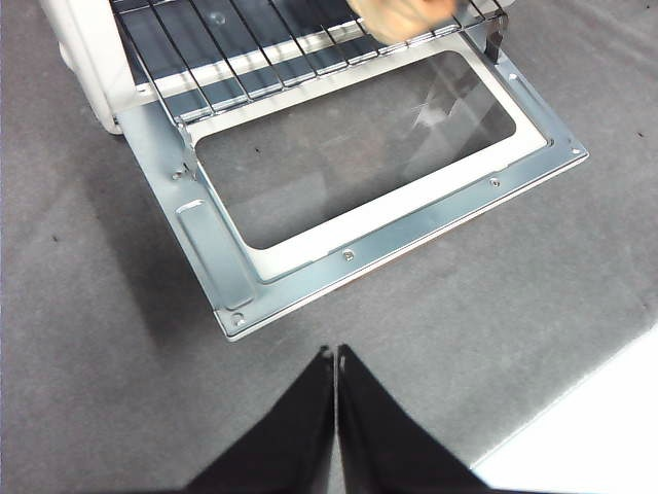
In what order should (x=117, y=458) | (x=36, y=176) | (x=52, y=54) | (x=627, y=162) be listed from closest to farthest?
(x=117, y=458), (x=36, y=176), (x=52, y=54), (x=627, y=162)

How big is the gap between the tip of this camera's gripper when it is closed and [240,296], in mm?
143

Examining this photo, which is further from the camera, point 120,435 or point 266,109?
point 266,109

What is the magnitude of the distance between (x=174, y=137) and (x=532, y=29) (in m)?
0.362

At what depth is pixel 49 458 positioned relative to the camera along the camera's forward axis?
0.251m

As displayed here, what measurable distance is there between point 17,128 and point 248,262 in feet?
0.655

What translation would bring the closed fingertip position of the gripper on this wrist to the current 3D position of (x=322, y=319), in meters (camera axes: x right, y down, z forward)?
(-0.011, 0.018, 0.184)

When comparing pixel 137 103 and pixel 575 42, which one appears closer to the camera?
pixel 137 103

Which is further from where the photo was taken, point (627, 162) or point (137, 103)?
point (627, 162)

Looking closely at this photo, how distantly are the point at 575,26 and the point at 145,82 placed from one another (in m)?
0.417

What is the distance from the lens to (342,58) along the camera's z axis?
0.354 metres

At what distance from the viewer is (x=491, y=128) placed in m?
0.397

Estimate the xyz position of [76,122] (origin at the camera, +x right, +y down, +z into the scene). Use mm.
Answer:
(-184, -88, 333)

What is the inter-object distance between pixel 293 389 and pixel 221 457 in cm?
2.4

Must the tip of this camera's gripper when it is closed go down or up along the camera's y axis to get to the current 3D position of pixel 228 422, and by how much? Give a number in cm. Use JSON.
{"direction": "down", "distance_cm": 7.2}

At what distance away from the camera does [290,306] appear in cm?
25.9

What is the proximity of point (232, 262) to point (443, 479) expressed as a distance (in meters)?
0.214

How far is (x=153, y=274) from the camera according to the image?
0.983ft

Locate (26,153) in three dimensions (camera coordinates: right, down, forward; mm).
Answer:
(-210, -63, 317)

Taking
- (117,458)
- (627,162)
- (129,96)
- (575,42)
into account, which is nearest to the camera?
(117,458)

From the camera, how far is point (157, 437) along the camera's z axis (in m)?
0.264

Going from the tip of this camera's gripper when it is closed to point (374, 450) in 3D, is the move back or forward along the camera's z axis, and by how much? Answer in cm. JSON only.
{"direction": "back", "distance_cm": 5.0}

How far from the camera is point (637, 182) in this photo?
40.1 centimetres

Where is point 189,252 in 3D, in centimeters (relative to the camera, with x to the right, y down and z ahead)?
(-8.3, 0.3, 26.3)

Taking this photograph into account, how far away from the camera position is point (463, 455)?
0.289 m

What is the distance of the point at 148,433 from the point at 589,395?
282 millimetres

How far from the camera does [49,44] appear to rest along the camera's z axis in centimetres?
35.4
